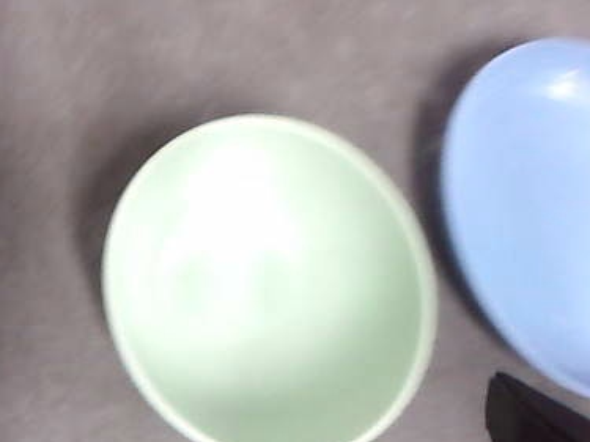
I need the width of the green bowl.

13.8 centimeters.

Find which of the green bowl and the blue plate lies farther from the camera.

The blue plate.

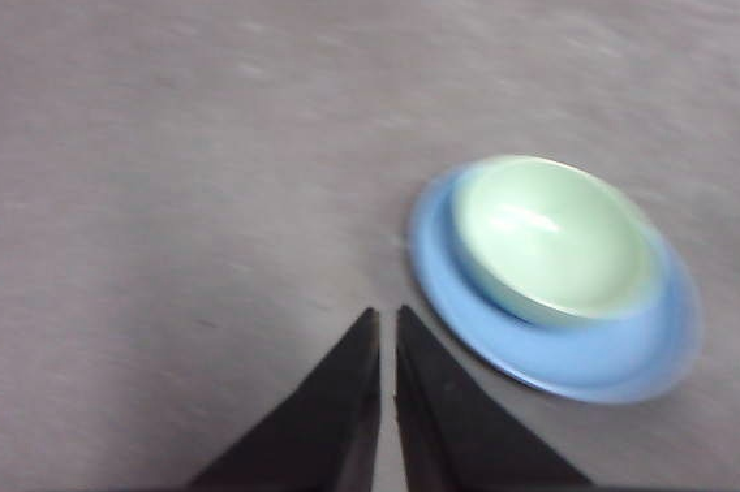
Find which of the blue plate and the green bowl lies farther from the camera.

The green bowl.

